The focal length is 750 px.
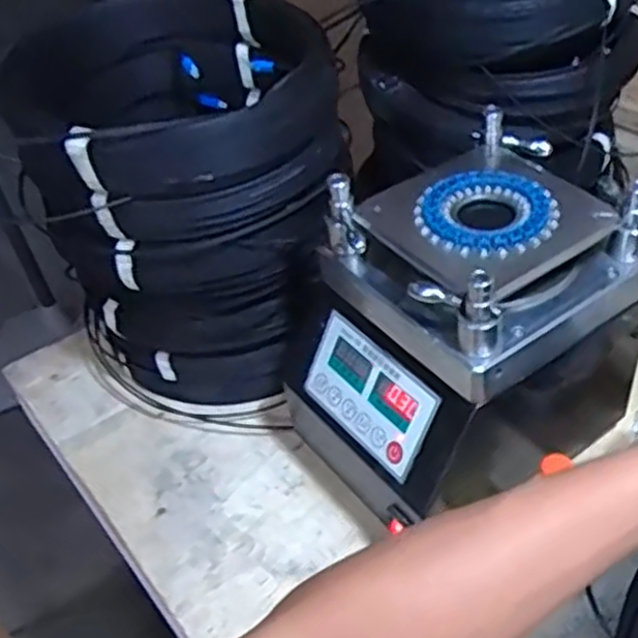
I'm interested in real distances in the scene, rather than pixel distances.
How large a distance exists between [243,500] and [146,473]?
0.389 feet

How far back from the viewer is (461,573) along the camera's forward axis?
32.5 cm

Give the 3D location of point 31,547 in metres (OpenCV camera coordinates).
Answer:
(-0.590, 0.481, 1.637)

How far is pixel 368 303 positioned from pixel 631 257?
23.7cm

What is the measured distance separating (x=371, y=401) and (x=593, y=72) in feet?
1.50

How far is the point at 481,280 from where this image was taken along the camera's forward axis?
0.53 metres

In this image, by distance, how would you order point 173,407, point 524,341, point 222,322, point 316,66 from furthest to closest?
point 173,407, point 222,322, point 316,66, point 524,341

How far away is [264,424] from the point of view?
851mm

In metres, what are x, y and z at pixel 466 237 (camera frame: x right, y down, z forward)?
(0.118, -0.064, 0.602)

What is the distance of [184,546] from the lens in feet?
2.50

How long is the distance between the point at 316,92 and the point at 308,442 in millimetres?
350

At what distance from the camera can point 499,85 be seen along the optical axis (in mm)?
869

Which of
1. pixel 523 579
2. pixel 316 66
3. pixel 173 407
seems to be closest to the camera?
pixel 523 579

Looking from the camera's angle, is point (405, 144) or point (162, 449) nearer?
point (162, 449)

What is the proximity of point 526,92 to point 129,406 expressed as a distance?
0.58 m

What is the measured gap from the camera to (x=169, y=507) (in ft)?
2.63

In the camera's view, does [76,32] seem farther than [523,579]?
Yes

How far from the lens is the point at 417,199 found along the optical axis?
2.130ft

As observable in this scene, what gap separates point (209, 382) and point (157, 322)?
9.8 centimetres

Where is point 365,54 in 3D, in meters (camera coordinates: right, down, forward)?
(0.061, -0.315, 0.958)

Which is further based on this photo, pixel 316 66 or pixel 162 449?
pixel 162 449

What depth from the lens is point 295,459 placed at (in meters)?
0.81

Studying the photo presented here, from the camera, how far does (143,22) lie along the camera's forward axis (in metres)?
0.89
